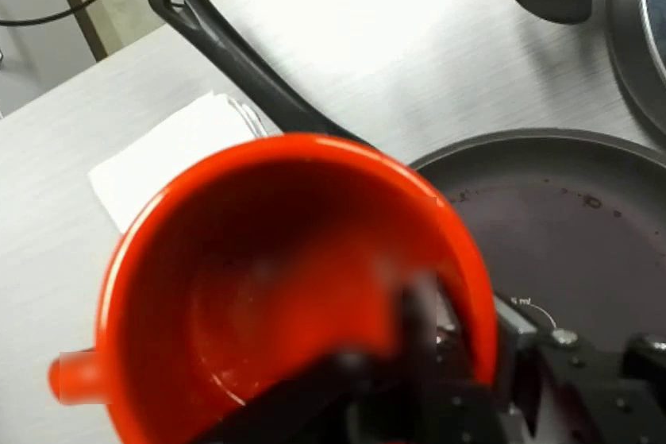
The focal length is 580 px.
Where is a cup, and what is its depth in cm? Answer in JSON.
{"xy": [225, 277], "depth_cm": 20.2}
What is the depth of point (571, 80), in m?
0.405
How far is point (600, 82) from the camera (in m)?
0.401
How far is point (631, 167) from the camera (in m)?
0.375
